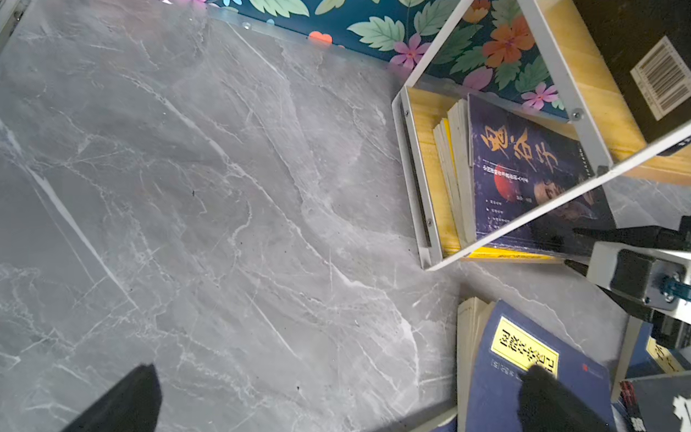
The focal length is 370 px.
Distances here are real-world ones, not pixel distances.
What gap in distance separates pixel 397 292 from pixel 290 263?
0.11 m

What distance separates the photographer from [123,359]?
26.5 cm

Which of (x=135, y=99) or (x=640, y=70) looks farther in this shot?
(x=135, y=99)

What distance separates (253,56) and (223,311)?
26.6 cm

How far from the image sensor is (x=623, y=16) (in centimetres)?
24.2

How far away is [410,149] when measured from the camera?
43.9 centimetres

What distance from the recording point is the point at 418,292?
37.6 centimetres

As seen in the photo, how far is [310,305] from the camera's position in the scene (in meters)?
0.33

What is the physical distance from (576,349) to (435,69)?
383mm

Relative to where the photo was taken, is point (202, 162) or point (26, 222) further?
point (202, 162)

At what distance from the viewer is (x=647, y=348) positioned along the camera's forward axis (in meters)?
0.46

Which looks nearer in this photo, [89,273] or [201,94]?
[89,273]

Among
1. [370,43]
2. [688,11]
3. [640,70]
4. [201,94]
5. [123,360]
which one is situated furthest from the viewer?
[370,43]

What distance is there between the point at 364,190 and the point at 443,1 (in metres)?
0.26

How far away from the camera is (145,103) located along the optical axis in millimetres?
339

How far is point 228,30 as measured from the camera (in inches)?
16.12

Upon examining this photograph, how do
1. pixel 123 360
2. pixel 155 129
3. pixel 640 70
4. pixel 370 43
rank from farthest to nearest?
pixel 370 43
pixel 155 129
pixel 123 360
pixel 640 70

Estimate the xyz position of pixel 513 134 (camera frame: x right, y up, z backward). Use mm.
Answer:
(187, 87, -408)

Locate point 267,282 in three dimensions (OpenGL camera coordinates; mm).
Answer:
(-67, -51, -323)

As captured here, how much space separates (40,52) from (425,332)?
16.82 inches

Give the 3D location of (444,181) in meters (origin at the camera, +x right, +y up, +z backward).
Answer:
(0.105, 0.036, -0.394)

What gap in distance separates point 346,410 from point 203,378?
114mm

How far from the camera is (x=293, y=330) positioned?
0.32 m
